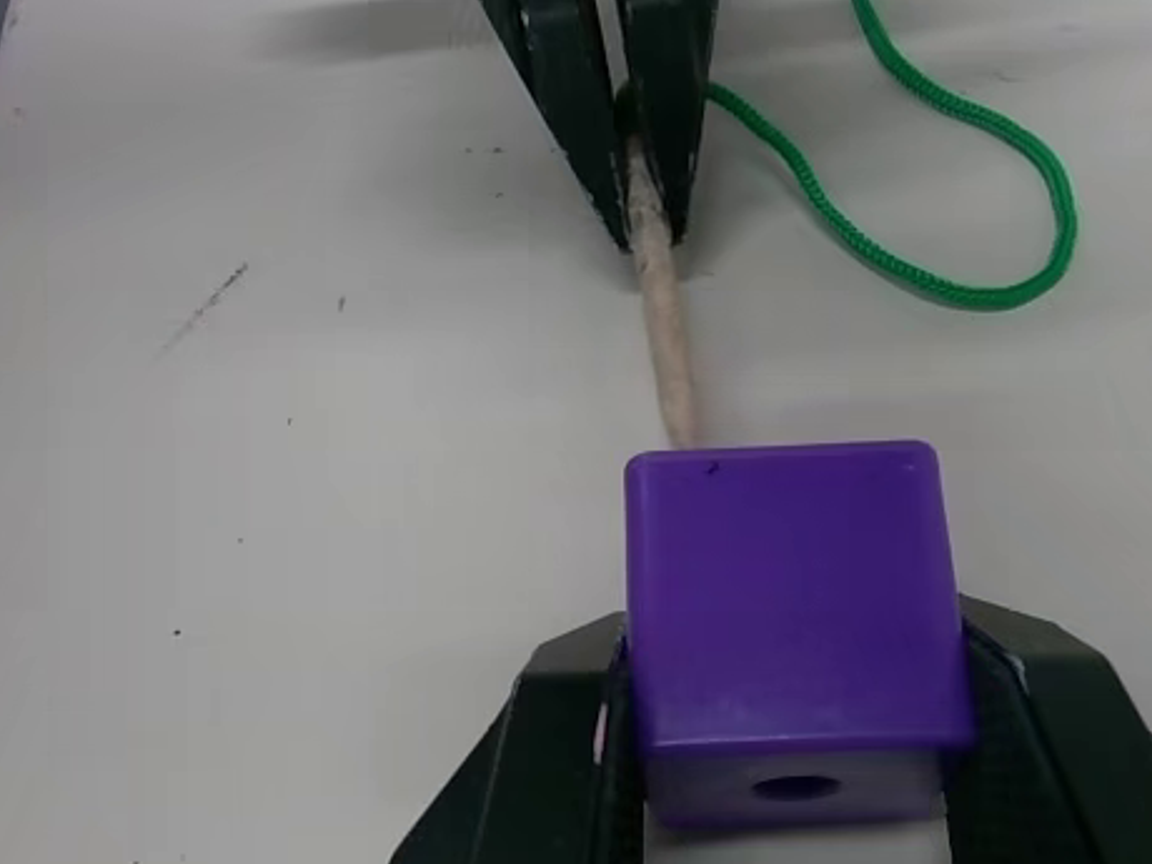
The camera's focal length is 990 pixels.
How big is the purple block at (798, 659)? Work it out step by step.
True size ≈ 3.6 cm
Edges: (785, 446), (809, 826)
Size in the image = √((809 - 785)² + (826 - 446)²) = 381 px
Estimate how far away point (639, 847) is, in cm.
8.0
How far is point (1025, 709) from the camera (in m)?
0.070
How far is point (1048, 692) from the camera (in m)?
0.071
